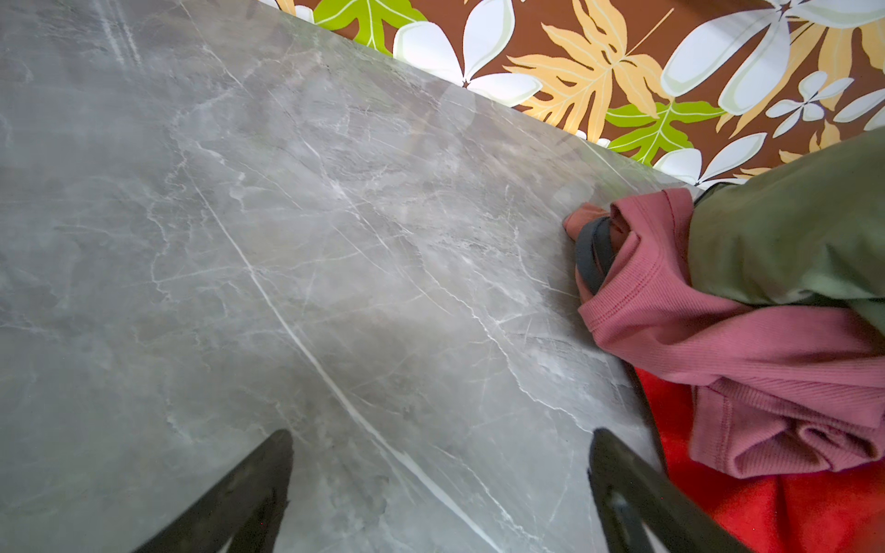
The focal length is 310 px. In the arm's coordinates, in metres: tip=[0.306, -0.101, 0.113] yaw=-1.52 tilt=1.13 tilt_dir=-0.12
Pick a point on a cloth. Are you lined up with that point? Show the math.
Cloth: at (781, 367)
Going straight down, the gripper lands at: (372, 483)
Gap right in the image: about 0.215 m
Gap up in the image: about 0.051 m
Image right, in the arm's axes = (cos(yaw), sin(yaw)) = (cos(-1.52), sin(-1.52)) = (0.051, -0.999)
Image up, in the arm's axes = (-sin(yaw), cos(yaw)) = (0.999, 0.051)
Move = gap right * image right + gap up * image up = 0.215 * (0.051, -0.999) + 0.051 * (0.999, 0.051) = (0.062, -0.212) m
Target = tip + move = (0.306, -0.101) + (0.062, -0.212) = (0.368, -0.313) m
Distance to move = sqrt(0.062^2 + (-0.212)^2) = 0.221 m
Lined up (within 0.02 m)? 0.221 >= 0.02, so no
